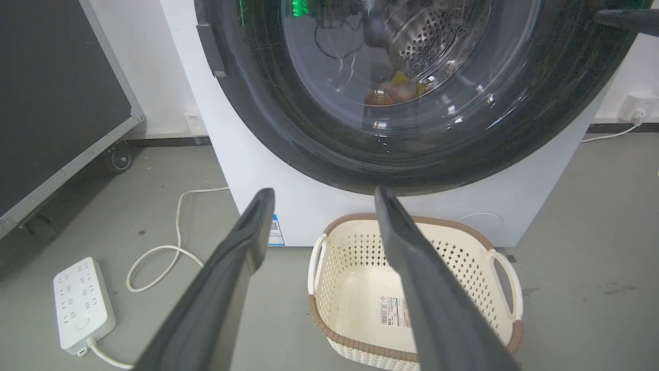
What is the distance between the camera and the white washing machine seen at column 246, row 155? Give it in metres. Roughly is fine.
It's 0.45 m away.

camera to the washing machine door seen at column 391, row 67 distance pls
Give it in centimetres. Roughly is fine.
Maybe 37 cm.

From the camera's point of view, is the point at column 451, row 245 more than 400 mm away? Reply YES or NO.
YES

